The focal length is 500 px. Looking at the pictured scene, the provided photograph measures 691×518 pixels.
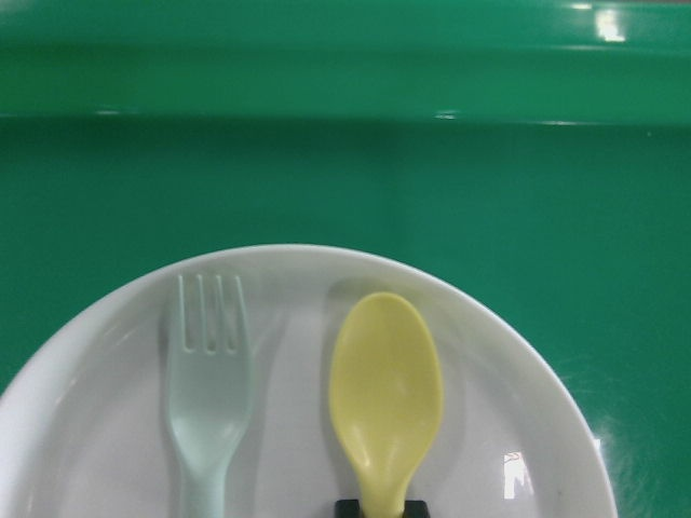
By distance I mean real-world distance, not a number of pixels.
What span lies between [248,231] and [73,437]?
82mm

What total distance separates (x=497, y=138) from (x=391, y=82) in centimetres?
3.9

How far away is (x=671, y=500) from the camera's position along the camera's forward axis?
6.53 inches

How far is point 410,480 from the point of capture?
0.156 meters

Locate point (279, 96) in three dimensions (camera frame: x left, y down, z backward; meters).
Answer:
(0.021, -0.053, -0.162)

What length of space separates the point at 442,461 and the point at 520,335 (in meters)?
0.048

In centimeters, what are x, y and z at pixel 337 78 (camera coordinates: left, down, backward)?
(0.3, -5.9, -16.2)

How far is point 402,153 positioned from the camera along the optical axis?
16.3cm

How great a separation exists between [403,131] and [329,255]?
0.160ft

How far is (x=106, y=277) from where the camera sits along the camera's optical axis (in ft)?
0.528

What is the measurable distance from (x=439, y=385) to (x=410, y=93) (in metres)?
0.093

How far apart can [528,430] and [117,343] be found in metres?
0.130

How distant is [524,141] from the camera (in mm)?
165

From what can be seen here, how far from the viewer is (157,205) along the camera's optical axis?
0.161 m

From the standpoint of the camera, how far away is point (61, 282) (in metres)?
0.161

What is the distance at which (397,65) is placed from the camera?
0.534 ft

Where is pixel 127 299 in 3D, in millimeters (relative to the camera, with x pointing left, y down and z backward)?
(65, 11, -150)

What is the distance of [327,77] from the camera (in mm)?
162
